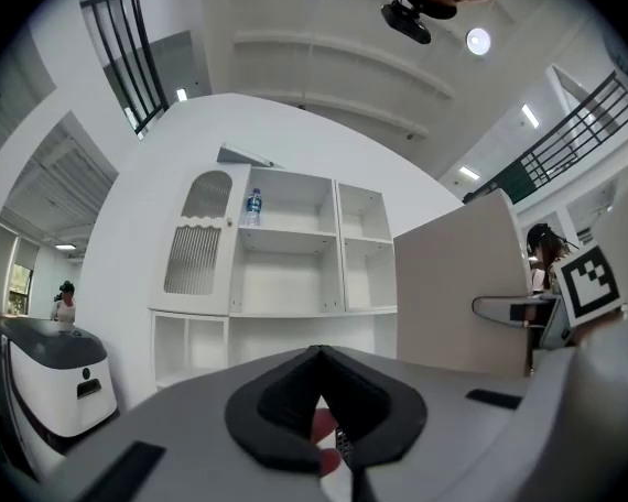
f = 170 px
sensor-to-surface at 389,166 distance (centimetres) = 132
the surface at 429,194 / the surface at 280,297 distance (centimetres) = 154
the surface at 202,195 range from camera (centimetres) = 59
measured depth of the surface at 280,297 (centimetres) = 76
camera range to the surface at 429,194 (centimetres) = 132
distant one of the surface at 323,235, the surface at 279,262 = surface at 279,262
the surface at 269,194 depth (from camera) (centimetres) = 86
